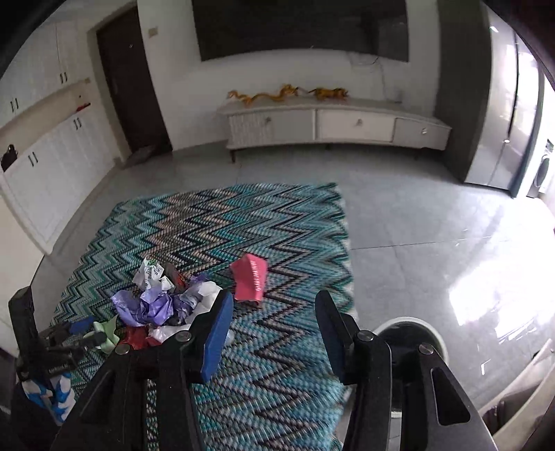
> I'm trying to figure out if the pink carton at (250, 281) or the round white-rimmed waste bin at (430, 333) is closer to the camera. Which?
pink carton
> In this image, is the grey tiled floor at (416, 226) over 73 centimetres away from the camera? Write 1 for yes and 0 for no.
1
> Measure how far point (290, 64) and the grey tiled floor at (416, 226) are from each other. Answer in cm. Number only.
136.7
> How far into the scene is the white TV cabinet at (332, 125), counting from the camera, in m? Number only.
1.291
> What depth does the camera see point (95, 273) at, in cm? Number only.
34.1
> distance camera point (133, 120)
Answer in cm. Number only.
183.8
